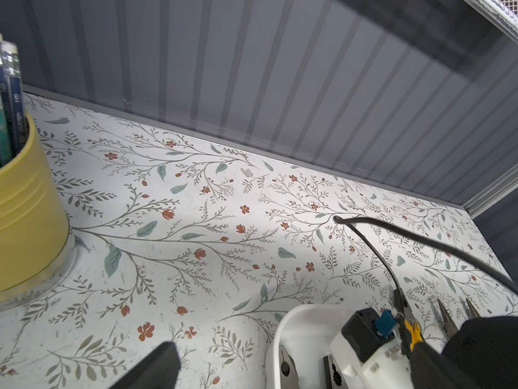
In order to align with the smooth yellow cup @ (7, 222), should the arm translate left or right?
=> Left.
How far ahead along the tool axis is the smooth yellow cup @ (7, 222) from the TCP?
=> Around 0.087m forward.
